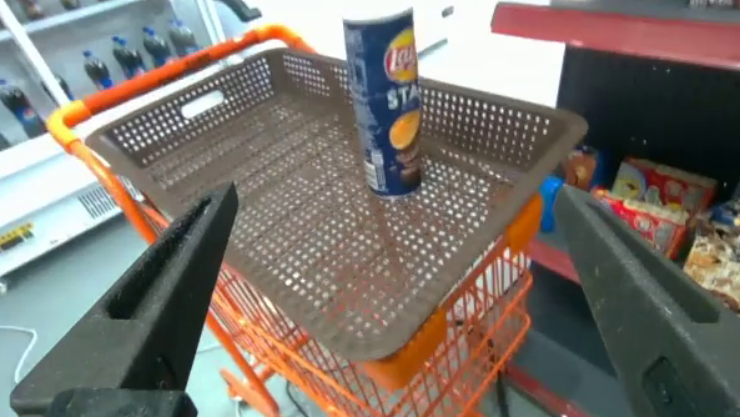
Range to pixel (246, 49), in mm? 736 millimetres
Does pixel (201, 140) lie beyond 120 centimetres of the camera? no
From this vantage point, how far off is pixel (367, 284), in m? 0.414 metres
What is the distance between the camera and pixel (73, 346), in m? 0.068 metres
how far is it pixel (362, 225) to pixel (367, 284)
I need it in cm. 8.3 centimetres
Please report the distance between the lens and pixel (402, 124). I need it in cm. 42.7 centimetres
